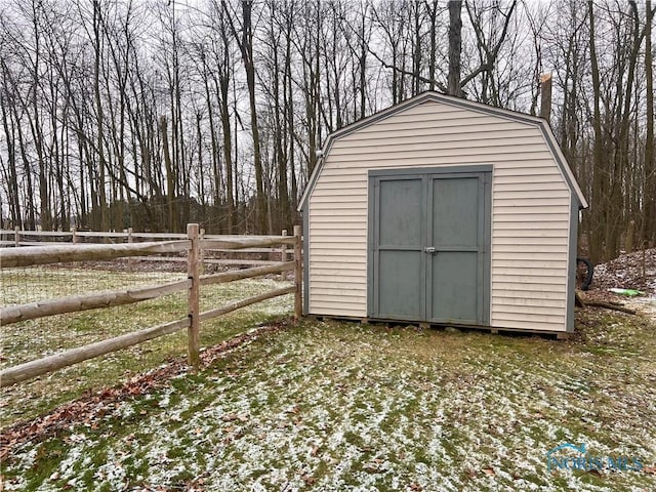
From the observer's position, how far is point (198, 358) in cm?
396

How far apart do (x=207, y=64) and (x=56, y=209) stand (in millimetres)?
10649

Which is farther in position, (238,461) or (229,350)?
(229,350)

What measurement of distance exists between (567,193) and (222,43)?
14.8m

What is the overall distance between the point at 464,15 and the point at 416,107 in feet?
38.9

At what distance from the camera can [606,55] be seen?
1334cm

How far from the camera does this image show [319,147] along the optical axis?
16172 millimetres

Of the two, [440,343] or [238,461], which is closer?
[238,461]

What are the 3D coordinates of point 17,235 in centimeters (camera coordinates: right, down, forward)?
(-993, -34, 1302)

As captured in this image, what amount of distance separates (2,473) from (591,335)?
605 cm

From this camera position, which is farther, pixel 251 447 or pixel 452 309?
pixel 452 309

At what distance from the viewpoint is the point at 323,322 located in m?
6.05

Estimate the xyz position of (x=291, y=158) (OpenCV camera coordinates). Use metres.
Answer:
(-1.50, -3.61, 16.77)

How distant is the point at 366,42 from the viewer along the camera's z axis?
15.9m

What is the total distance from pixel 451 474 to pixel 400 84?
631 inches

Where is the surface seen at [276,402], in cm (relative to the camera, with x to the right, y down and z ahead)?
(-42, 126, 327)

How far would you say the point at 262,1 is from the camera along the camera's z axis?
14.2m

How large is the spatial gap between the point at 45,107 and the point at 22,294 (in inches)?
534

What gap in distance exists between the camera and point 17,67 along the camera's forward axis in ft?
56.9

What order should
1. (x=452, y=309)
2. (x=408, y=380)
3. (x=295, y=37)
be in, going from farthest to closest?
(x=295, y=37), (x=452, y=309), (x=408, y=380)

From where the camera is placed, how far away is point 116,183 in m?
18.2

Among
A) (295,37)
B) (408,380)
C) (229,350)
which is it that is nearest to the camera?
(408,380)

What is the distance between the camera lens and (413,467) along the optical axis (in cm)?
239
